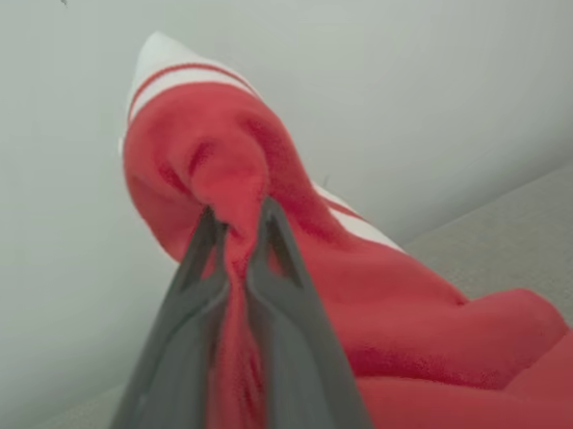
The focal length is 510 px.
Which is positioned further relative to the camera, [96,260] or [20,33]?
[96,260]

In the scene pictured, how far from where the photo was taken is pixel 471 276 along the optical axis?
0.424 meters

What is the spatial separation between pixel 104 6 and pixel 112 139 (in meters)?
0.103

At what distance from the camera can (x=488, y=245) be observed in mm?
454

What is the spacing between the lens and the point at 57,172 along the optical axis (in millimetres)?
389

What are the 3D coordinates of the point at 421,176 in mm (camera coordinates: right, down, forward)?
(152, -45, 593)

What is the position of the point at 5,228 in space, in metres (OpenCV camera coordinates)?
(-0.228, 0.011, 0.388)

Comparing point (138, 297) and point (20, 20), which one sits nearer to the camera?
point (20, 20)

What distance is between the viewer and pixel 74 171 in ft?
1.298

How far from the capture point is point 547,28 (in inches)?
22.82

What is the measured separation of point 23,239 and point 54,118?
0.355 ft

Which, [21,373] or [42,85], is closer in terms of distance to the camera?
[42,85]

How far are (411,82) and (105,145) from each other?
0.310 metres

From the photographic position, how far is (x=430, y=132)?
0.568 meters

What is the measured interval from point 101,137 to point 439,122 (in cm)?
36.2

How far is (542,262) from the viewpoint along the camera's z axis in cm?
42.7

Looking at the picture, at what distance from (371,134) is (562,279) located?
0.218 meters

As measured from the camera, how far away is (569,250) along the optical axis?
1.425 feet

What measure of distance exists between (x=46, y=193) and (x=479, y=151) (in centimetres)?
48.3

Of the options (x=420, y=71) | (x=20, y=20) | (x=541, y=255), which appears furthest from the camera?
(x=420, y=71)

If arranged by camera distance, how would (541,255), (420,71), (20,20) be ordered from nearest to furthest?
(20,20)
(541,255)
(420,71)

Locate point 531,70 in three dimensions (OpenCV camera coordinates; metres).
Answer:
(0.278, -0.166, 0.598)

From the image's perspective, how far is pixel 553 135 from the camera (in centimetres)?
67.4
